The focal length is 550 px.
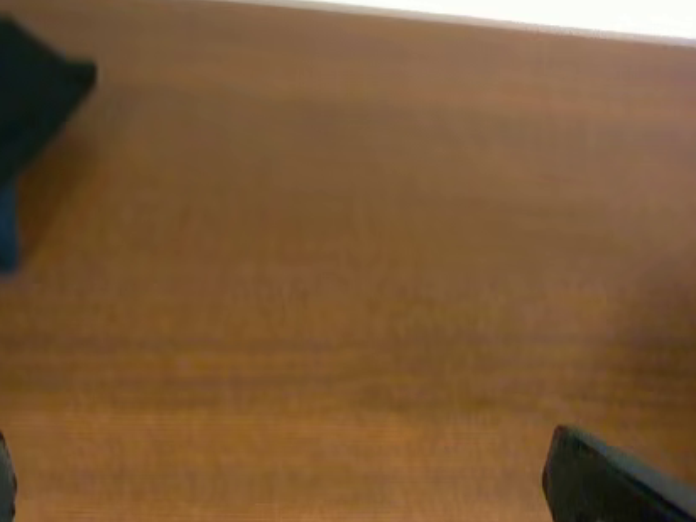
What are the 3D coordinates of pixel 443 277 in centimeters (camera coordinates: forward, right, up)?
(37.8, 6.2, -1.1)

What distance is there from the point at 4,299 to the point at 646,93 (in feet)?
1.916

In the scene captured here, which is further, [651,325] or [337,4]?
[337,4]

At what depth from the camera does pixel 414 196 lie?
0.417m

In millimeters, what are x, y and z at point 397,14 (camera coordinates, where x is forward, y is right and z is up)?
(564, 49, 250)

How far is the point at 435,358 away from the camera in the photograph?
33.9 cm

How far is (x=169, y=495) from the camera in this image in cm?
26.0

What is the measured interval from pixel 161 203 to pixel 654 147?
0.427 m

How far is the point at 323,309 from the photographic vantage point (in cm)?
34.2

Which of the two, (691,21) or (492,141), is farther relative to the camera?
(691,21)

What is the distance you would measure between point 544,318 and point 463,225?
0.280 feet

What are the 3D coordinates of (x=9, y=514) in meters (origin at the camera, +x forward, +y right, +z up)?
(0.089, -0.059, -0.044)

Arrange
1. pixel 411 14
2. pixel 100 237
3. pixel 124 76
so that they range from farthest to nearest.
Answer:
pixel 411 14 → pixel 124 76 → pixel 100 237

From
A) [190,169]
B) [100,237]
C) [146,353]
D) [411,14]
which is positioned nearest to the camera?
[146,353]

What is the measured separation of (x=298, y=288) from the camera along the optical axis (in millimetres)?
348

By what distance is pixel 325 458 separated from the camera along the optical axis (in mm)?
289

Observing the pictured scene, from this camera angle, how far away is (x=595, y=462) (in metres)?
0.086

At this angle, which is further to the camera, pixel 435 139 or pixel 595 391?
pixel 435 139

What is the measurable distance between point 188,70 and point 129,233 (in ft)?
0.588

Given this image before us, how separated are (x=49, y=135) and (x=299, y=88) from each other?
0.213 metres

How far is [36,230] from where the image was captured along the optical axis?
1.083ft

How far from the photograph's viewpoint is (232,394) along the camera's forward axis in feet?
0.975

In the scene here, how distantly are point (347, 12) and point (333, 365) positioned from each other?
0.383 meters
